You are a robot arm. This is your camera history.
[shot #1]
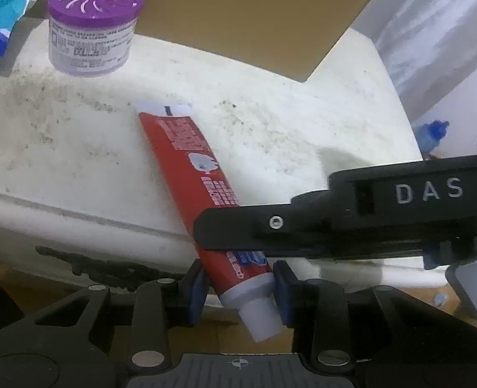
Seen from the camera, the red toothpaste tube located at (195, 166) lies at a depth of 0.159 meters.
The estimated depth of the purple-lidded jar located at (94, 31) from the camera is 0.155 meters.
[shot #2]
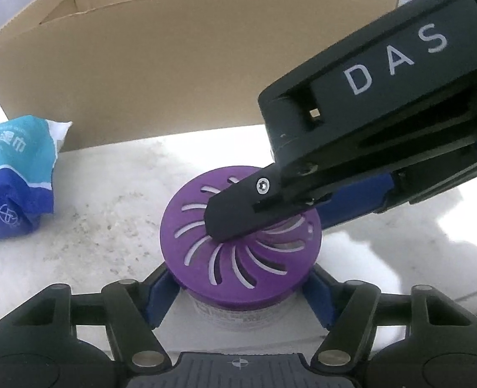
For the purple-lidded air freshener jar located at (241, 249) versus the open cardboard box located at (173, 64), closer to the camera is the purple-lidded air freshener jar.
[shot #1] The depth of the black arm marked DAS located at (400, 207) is 0.078 meters.
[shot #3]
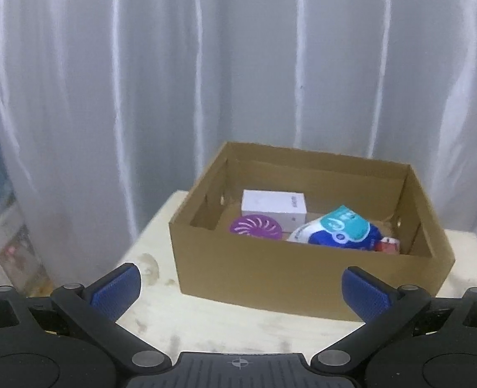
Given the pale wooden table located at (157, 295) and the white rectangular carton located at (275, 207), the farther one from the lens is the white rectangular carton.
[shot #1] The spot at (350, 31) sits 0.413 meters from the camera.
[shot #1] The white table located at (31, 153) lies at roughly 0.148 meters from the camera.
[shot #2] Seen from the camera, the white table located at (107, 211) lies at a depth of 0.191 meters.
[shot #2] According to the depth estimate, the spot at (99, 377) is 0.051 meters from the camera.
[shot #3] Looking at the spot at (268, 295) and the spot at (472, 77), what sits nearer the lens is the spot at (268, 295).
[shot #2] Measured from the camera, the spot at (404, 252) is 0.165 meters away.
